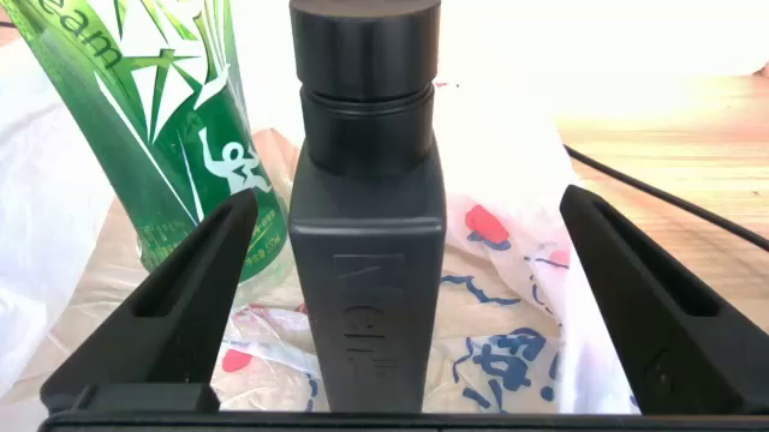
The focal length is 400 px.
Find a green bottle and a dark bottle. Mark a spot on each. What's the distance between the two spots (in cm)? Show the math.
Green bottle: pixel (137, 59), depth ≈ 11.4 cm
Dark bottle: pixel (367, 220), depth ≈ 8.5 cm
Difference across the image ≈ 8.3 cm
Depth difference = 11.4 - 8.5 = 2.9 cm
Total distance = sqrt(difference across the image^2 + depth difference^2) = sqrt(8.3^2 + 2.9^2) = 8.8 cm
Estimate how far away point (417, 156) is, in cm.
9.6
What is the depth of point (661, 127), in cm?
31.7
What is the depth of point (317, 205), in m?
0.088
